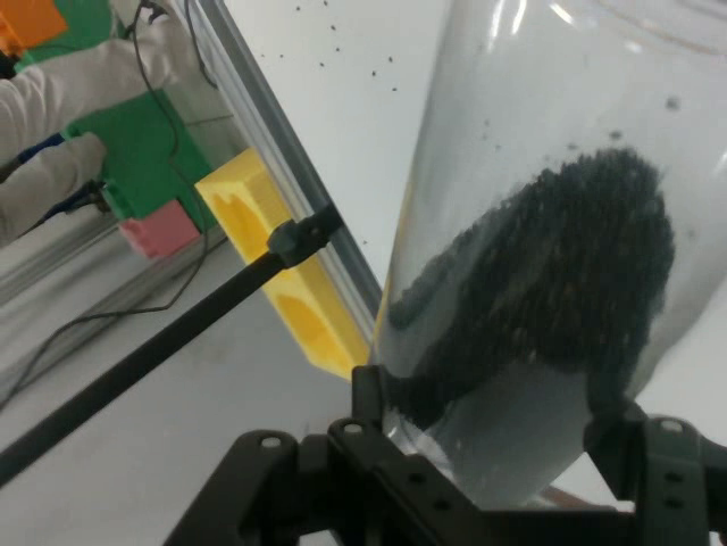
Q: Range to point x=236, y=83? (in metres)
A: 0.678 metres
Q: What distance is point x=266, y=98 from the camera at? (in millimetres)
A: 682 millimetres
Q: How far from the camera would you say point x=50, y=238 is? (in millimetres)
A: 3745 millimetres
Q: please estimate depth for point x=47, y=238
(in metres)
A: 3.761 metres
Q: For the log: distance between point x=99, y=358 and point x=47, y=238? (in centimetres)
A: 195.5 centimetres
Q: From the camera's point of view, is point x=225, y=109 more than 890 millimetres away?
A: Yep
